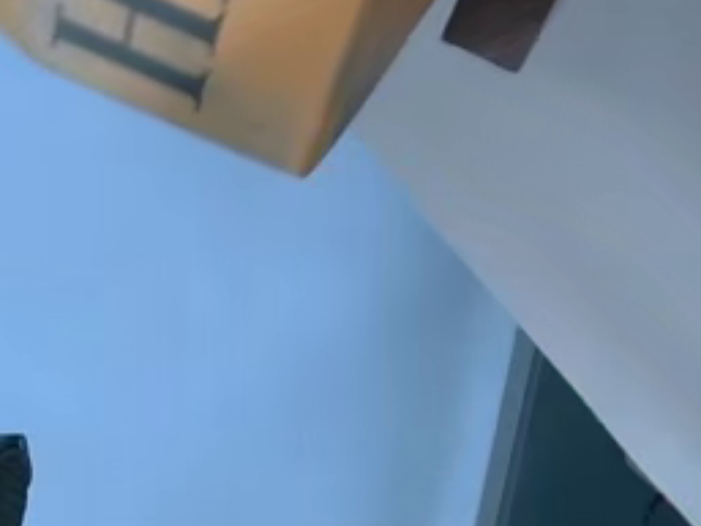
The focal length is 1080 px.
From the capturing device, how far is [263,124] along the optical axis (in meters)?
0.078

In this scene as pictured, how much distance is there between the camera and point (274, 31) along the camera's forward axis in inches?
2.94

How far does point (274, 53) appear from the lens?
0.249 feet

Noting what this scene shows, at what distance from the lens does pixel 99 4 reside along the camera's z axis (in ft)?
0.250
